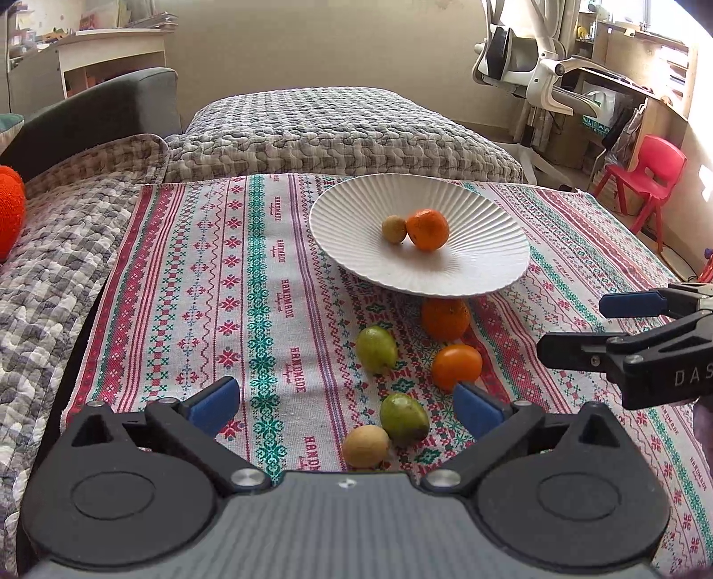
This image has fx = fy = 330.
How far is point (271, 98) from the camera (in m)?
0.643
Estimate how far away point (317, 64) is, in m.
1.495
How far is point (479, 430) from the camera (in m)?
0.106
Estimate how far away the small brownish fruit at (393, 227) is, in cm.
33.0
